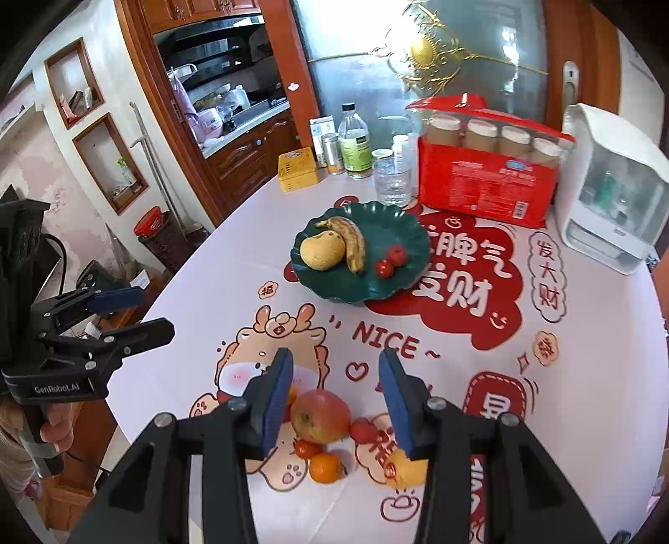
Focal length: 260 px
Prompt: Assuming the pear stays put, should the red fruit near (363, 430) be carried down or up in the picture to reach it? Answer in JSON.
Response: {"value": "up"}

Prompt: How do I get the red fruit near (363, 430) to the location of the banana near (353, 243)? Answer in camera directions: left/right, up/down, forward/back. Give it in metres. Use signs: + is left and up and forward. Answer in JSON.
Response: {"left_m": 0.001, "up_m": 0.232, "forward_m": 0.162}

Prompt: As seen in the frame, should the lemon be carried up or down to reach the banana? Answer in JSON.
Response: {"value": "up"}

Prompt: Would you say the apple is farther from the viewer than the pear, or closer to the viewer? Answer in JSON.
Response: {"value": "closer"}

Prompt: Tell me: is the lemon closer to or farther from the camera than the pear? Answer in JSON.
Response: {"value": "closer"}

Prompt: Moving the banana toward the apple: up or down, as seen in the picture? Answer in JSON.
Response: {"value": "down"}

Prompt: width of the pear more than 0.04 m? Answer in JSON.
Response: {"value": true}

